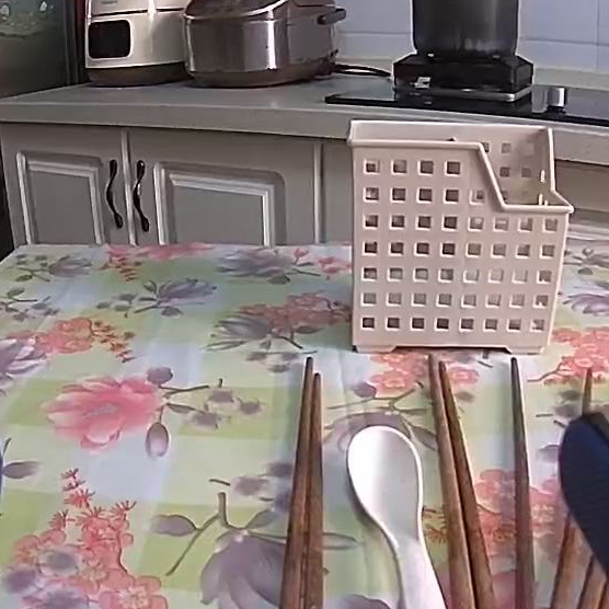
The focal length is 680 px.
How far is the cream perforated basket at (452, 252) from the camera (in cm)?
45.2
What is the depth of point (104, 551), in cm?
28.0
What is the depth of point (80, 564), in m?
0.271
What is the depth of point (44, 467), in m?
0.339
